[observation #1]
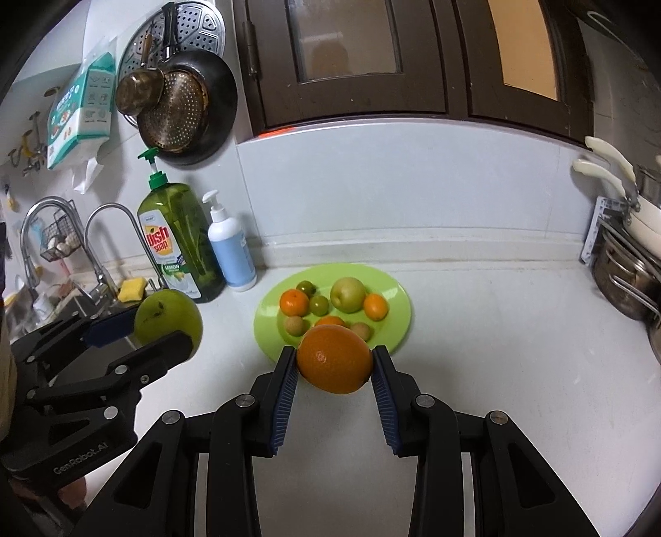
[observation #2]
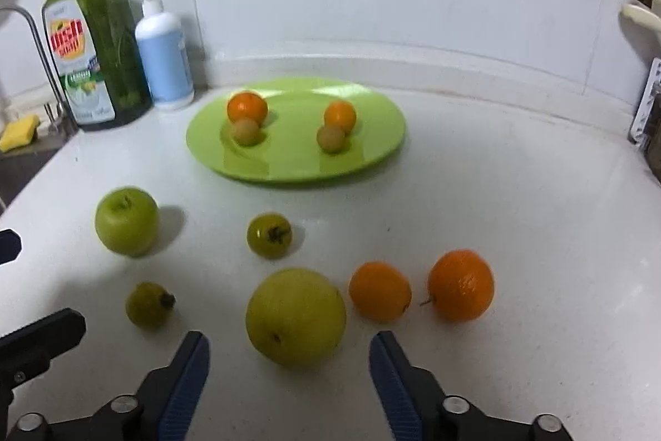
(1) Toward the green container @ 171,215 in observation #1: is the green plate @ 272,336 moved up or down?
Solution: up
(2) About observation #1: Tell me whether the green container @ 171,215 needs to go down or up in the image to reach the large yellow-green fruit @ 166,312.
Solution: down
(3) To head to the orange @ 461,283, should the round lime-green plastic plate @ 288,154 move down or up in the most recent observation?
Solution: down
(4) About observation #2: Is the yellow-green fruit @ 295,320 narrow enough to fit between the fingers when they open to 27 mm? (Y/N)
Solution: N
